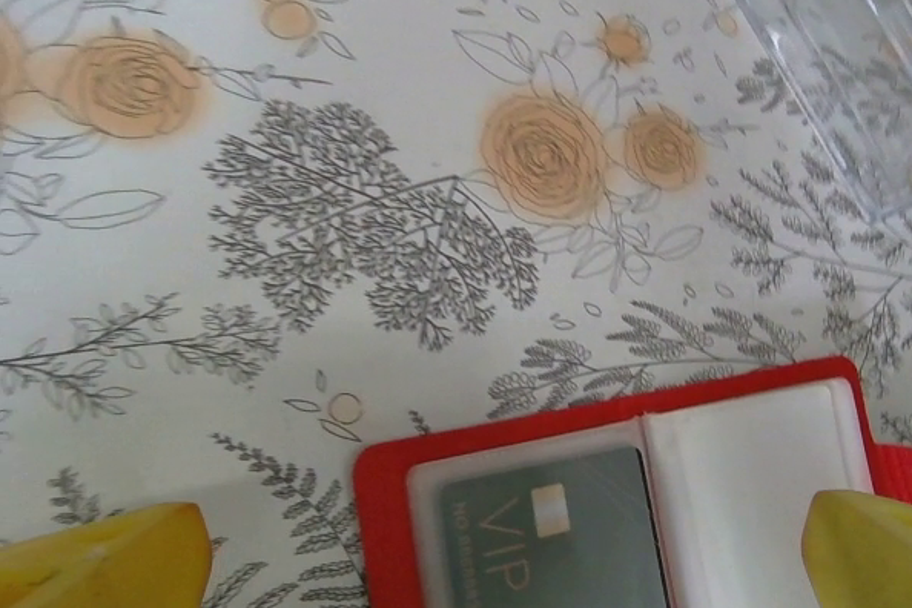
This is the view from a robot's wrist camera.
If we only count the gripper's forward direction, how far is the red card holder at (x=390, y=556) from the fingertips? Measure in centimeters. Digits only.
2.3

offset fingertips→the grey-green card, gripper frame, all three axes
Measure in centimeters. Digits only. Count left and down and forward as positive.
-1.3, +4.6, +2.4

Robot: what's my move to the pale orange rose at (x=544, y=154) in my own frame, on all axes? Measure in centimeters. Digits only. Positive means left and down and forward.
-1.3, -3.6, +10.7

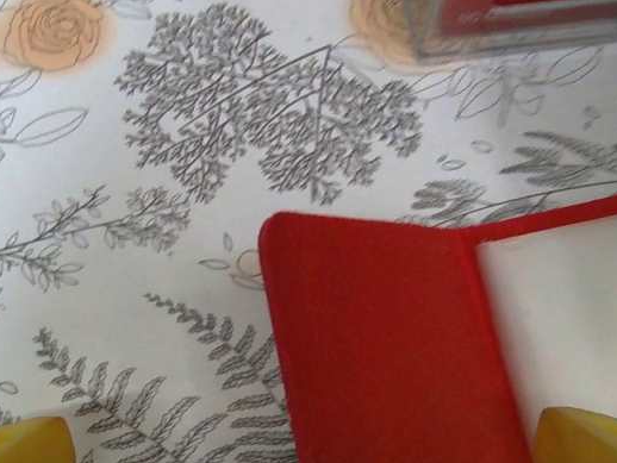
If we only count the gripper's forward direction, how far is the leaf-printed cloth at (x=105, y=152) from the fingertips? Measure in centimeters. Digits only.
5.8

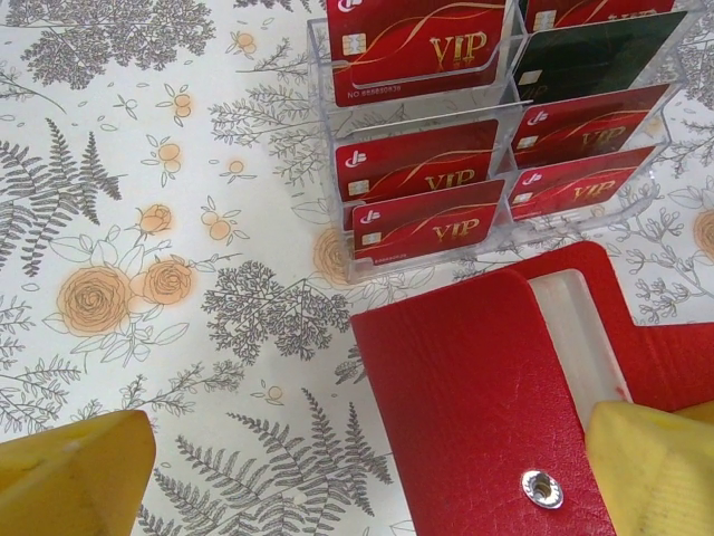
If we only count the gripper's forward direction, how far is the leaf-printed cloth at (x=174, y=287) from the fingertips? Measure in centimeters. Digits only.
15.4

